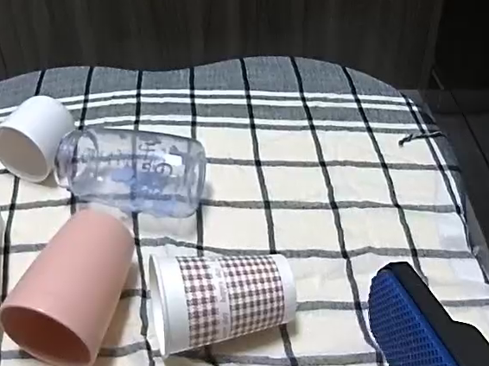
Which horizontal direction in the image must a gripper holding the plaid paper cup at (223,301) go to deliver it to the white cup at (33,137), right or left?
left

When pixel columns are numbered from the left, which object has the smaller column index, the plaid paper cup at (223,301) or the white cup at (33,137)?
the white cup

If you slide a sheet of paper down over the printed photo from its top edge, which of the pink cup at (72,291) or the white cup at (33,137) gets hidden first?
the white cup

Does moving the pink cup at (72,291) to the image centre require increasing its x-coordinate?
yes

